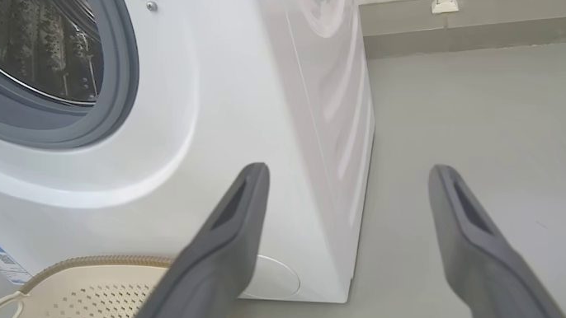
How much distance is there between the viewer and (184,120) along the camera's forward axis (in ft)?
1.34

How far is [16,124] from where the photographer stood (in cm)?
52.6

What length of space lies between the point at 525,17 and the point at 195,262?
113.7 centimetres

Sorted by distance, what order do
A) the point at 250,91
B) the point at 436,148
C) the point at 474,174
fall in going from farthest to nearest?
the point at 436,148, the point at 474,174, the point at 250,91

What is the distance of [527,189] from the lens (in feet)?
2.05

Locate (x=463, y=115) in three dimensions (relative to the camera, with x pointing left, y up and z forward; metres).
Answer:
(-0.383, 0.091, 0.821)

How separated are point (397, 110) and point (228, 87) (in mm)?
628

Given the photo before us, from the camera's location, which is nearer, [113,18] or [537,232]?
[113,18]

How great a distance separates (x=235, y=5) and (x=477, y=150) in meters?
0.59

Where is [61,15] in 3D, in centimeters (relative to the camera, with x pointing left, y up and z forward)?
(29.9, 19.7, 58.9)

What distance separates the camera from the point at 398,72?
104.6 centimetres

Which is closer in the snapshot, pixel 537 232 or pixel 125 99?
pixel 125 99

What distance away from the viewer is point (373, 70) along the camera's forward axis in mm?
1088

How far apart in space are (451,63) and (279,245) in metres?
0.77

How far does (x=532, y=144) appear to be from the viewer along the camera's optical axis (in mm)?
701

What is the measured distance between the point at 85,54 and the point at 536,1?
108.2 centimetres

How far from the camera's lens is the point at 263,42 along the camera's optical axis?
322 mm

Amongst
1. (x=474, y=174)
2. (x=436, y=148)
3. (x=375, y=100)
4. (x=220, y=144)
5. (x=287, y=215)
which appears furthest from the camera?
(x=375, y=100)

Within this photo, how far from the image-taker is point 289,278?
0.53m

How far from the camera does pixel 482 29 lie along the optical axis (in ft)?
3.23

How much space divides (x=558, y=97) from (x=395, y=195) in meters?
0.43

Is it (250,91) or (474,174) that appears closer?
(250,91)

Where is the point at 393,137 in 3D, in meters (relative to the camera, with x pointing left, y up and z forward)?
(-0.232, 0.045, 0.832)
